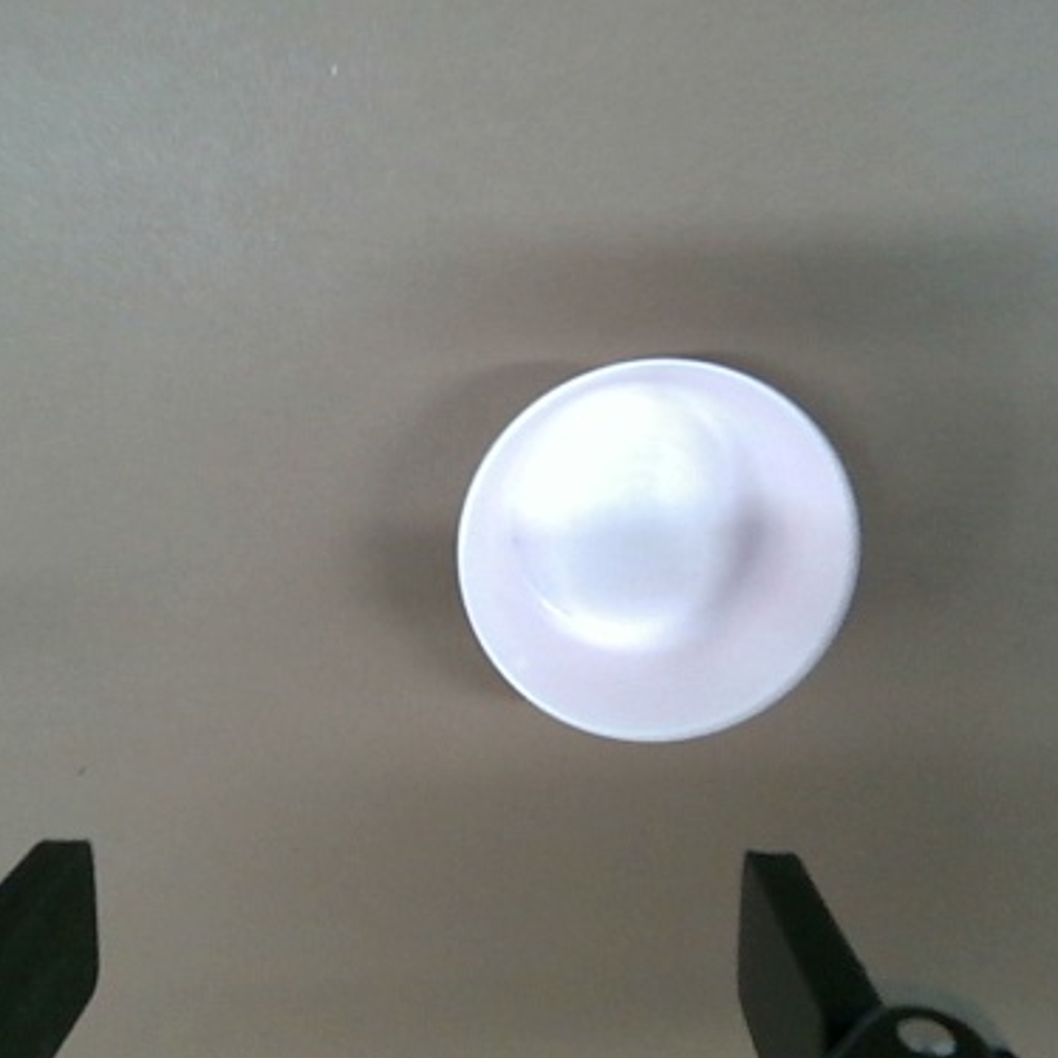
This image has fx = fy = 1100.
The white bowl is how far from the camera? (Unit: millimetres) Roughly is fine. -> 367
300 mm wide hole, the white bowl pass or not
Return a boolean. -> true
